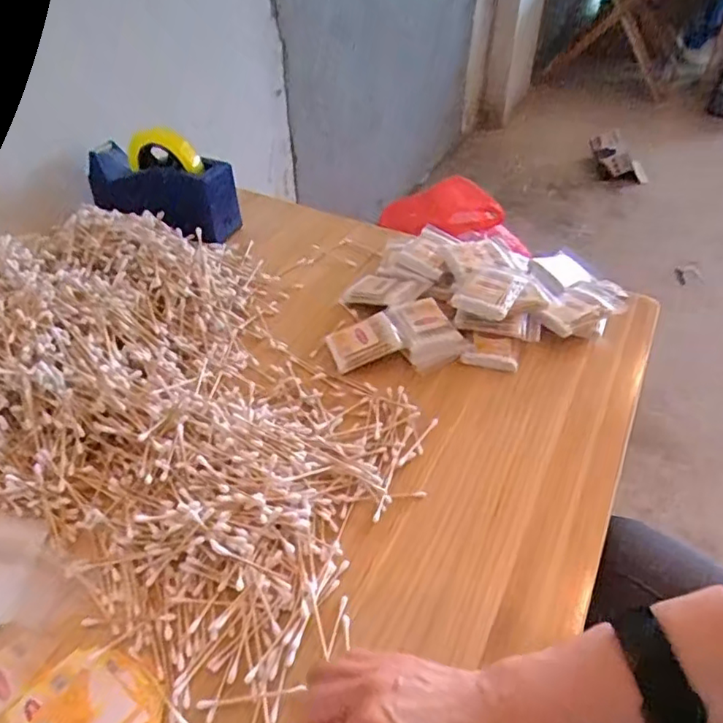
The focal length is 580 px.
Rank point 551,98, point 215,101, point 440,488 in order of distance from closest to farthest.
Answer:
point 440,488 < point 215,101 < point 551,98

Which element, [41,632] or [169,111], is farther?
[169,111]

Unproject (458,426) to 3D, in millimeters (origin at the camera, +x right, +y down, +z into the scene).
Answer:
(99, 66, 590)

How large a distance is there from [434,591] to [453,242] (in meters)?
0.453

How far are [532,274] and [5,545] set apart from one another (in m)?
0.627

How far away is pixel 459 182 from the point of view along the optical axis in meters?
1.389

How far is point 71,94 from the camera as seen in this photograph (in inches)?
53.31

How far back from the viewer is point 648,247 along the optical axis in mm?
1730

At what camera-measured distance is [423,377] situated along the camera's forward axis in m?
0.627

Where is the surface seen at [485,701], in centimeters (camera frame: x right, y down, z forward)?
(7.0, 19.2, 32.6)

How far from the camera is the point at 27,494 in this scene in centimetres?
48.5

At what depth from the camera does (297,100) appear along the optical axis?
1.504 metres

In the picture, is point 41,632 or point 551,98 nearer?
point 41,632

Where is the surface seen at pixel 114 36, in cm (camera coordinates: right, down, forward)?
(-54.5, -71.6, 127.6)

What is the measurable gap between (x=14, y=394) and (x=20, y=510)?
10.5 cm

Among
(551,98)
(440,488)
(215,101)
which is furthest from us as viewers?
(551,98)

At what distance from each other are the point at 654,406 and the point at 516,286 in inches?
31.84

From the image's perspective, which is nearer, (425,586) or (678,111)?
(425,586)

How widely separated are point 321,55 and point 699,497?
1.326 metres

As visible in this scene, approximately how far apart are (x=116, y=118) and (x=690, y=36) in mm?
2027

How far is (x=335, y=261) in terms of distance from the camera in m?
0.809

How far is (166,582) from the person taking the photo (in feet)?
1.486

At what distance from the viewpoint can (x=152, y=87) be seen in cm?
135.5
